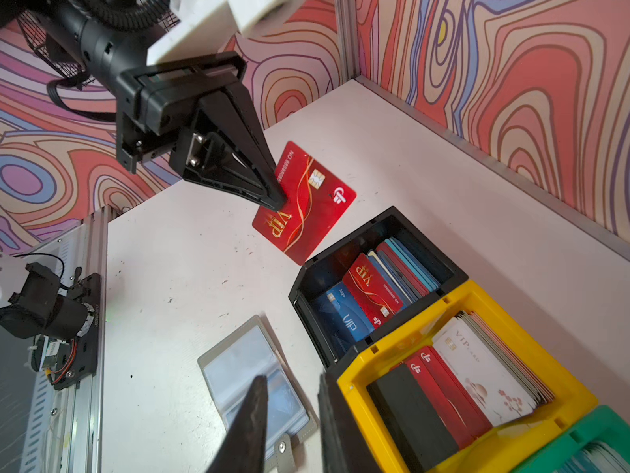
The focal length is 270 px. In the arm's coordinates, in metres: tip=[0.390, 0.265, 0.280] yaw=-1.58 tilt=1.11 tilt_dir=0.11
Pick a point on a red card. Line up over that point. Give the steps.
Red card: at (310, 205)
Spot straight below the gripper: (347, 429)
Offset right in the image ≈ 0.001 m
Offset up in the image ≈ 0.115 m
Image right, in the arm's axes = (cos(yaw), sin(yaw)) = (cos(-1.58), sin(-1.58)) = (-0.009, -1.000)
Image up, in the arm's axes = (-sin(yaw), cos(yaw)) = (1.000, -0.009)
Move = offset right × image right + offset up × image up = 0.001 × (-0.009, -1.000) + 0.115 × (1.000, -0.009) = (0.115, -0.002) m
New position = tip + move = (0.390, 0.265) + (0.115, -0.002) = (0.505, 0.263) m
Distance to move = √(0.115² + (-0.002)²) = 0.115 m
Already lined up (within 0.02 m)? 0.115 ≥ 0.02, so no
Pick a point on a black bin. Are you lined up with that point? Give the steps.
Black bin: at (426, 245)
Spot straight below the gripper: (347, 429)
Offset right in the image ≈ 0.115 m
Offset up in the image ≈ 0.167 m
Image right, in the arm's axes = (cos(yaw), sin(yaw)) = (cos(-1.58), sin(-1.58)) = (-0.009, -1.000)
Image up, in the arm's axes = (-sin(yaw), cos(yaw)) = (1.000, -0.009)
Move = offset right × image right + offset up × image up = 0.115 × (-0.009, -1.000) + 0.167 × (1.000, -0.009) = (0.166, -0.117) m
New position = tip + move = (0.390, 0.265) + (0.166, -0.117) = (0.556, 0.148) m
Distance to move = √(0.166² + (-0.117)²) = 0.203 m
Lined up (within 0.02 m)? 0.203 ≥ 0.02, so no
